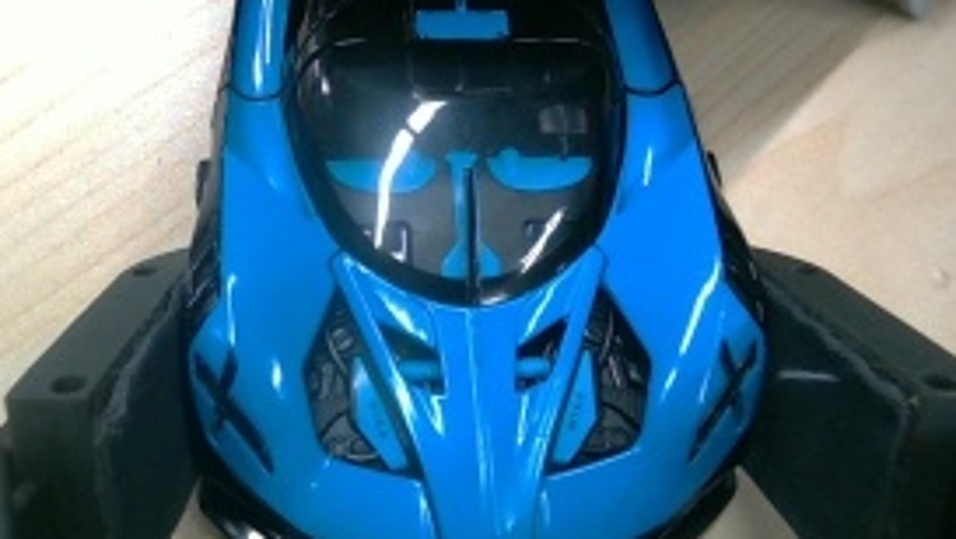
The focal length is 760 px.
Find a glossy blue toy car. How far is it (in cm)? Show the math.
Pixel: (478, 299)
Edge pixels: (186, 293), (753, 275)
Size in pixels = √((753 - 186)² + (293 - 275)²) = 567 px
Real size ≈ 6.0 cm
Distance from the camera = focal length × real size / size in pixels = 760 × 6.0 / 567 = 8.0 cm
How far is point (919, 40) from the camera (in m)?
0.141
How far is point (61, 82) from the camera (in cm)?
13.4
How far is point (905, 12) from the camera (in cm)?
14.5
